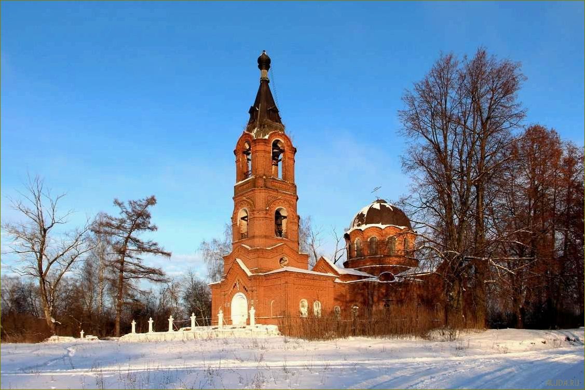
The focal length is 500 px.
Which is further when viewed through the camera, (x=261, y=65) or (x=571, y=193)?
(x=261, y=65)

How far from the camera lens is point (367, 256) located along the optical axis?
34812 millimetres

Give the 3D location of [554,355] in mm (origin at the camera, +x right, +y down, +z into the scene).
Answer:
(7047, 4319, 13445)

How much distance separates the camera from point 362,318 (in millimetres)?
19234

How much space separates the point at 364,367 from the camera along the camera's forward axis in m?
10.3

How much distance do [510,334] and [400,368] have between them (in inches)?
380

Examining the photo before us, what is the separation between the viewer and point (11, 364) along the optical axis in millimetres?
11586

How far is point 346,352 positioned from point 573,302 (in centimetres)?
1708

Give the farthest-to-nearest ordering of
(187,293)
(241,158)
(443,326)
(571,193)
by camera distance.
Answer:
1. (187,293)
2. (241,158)
3. (571,193)
4. (443,326)

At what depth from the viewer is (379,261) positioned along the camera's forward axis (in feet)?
113

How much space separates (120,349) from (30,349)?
9.78 ft

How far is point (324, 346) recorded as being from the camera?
587 inches

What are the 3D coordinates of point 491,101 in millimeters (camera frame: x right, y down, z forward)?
(8615, -4060, 21672)

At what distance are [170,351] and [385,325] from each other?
305 inches

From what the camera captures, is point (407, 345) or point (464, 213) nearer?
point (407, 345)

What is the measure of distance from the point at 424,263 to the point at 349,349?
23.7ft

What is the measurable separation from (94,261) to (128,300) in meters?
8.49

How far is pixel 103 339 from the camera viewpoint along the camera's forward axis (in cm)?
2455

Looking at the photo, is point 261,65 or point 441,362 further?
point 261,65

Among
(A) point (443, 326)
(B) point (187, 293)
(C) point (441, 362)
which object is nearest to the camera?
(C) point (441, 362)

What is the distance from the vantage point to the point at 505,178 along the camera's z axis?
21.2m

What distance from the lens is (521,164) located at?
70.1ft

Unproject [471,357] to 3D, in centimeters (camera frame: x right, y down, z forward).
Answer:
(464, 420, 1295)
